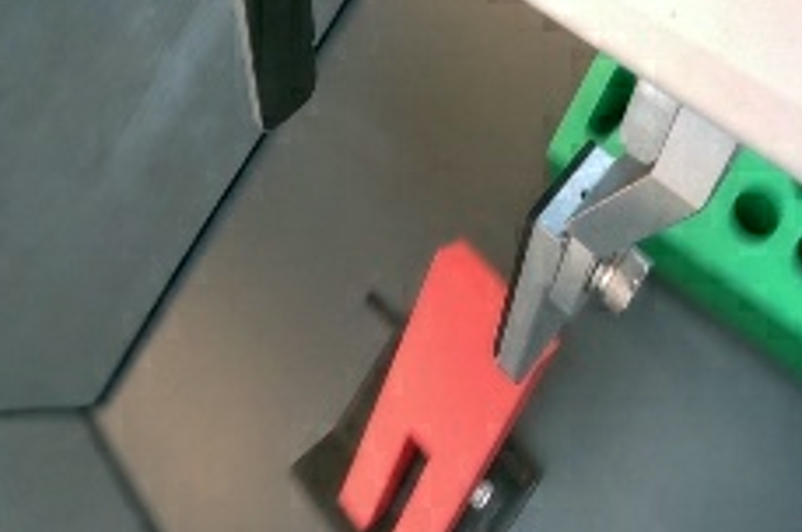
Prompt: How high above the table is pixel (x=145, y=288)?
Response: 1.6 cm.

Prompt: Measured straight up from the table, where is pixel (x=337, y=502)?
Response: 2.9 cm.

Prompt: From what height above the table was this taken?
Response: 36.6 cm.

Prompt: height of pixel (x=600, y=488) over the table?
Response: 0.0 cm.

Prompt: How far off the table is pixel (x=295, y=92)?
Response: 23.4 cm.

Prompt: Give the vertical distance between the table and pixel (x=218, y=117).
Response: 2.9 cm.

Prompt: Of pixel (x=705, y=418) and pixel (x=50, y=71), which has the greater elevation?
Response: Pixel (x=50, y=71).

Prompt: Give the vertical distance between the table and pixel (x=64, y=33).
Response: 10.3 cm.

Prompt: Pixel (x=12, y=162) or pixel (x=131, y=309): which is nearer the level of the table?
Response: Pixel (x=131, y=309).

